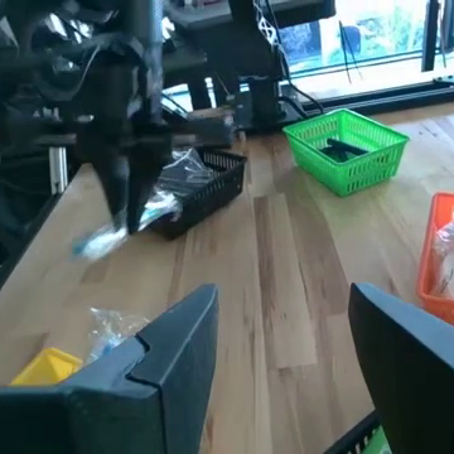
Going 37 centimeters along the direction the fingers point: short of the yellow bin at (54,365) still? Return a boolean.
Answer:
false
Lateral shift needed to align the end effector with the yellow bin?
Answer:
16.4 centimeters left
In the wrist-mounted camera's picture, how far above or below the tool's aim does the yellow bin appear?
Answer:
15.6 centimeters down
